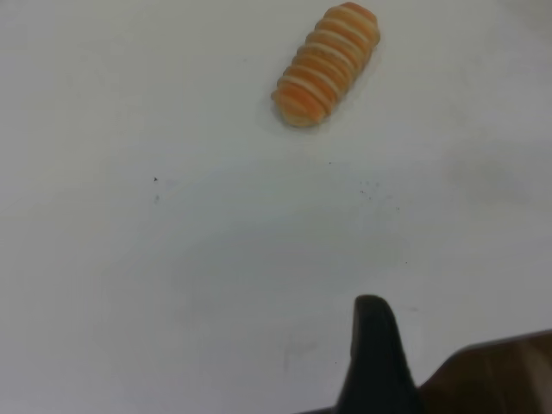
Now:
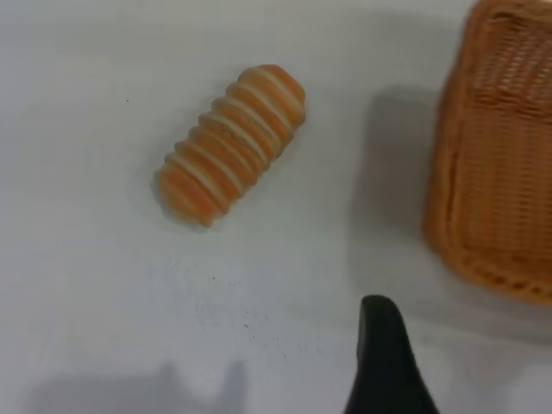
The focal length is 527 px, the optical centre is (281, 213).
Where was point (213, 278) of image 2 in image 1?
[329, 164]
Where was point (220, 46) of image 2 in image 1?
[307, 19]
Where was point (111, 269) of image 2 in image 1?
[257, 169]
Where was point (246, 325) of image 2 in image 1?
[360, 191]
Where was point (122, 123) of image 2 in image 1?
[247, 81]
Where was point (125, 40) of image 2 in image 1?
[240, 31]
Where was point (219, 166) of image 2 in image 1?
[318, 74]
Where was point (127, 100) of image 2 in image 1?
[248, 66]
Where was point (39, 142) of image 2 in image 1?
[195, 102]
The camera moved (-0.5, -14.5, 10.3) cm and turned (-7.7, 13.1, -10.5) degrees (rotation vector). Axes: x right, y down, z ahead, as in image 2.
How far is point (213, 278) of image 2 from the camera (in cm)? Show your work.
Same point in image 1: (329, 164)
Lens distortion: small
With the camera's turn undone = (329, 164) rotated by (7.7, -13.1, 10.5) degrees = (223, 90)
Shift in y = 90 - 278 = -188 px
Pixels from centre = 90 - 213 = -123 px
Depth = (focal length × move down - pixels from centre × move ahead) / shift = (527 × (-14.5) - (-123) × 10.3) / (-188) = (-7641.5 - (-1266.9)) / (-188) = -6374.6 / (-188) = 33.9 cm
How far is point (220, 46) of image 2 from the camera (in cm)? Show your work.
Same point in image 1: (307, 19)
Lens distortion: small
With the camera's turn undone = (307, 19) rotated by (7.7, -13.1, 10.5) degrees = (228, -70)
Shift in y = -70 - 46 = -116 px
Pixels from centre = -70 - 213 = -283 px
Depth = (focal length × move down - pixels from centre × move ahead) / shift = (527 × (-14.5) - (-283) × 10.3) / (-116) = (-7641.5 - (-2914.9)) / (-116) = -4726.6 / (-116) = 40.7 cm
